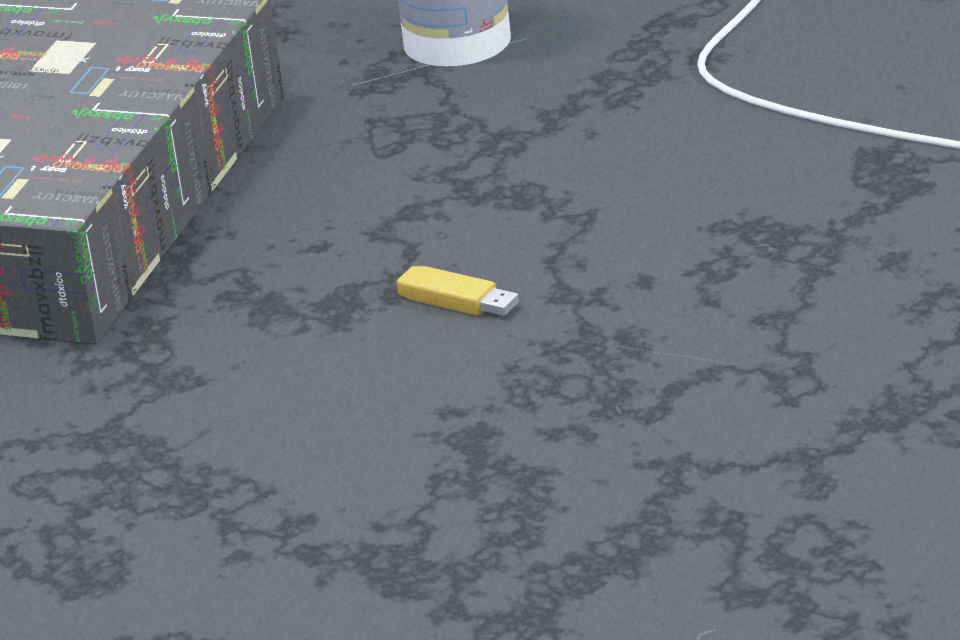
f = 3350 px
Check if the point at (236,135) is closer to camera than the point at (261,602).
no
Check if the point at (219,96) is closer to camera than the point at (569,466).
no
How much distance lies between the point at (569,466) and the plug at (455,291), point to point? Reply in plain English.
The distance is about 0.13 m.
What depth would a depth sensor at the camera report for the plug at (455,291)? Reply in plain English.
I'd say 1.41 m.
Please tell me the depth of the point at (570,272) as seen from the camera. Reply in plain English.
Approximately 1.44 m.
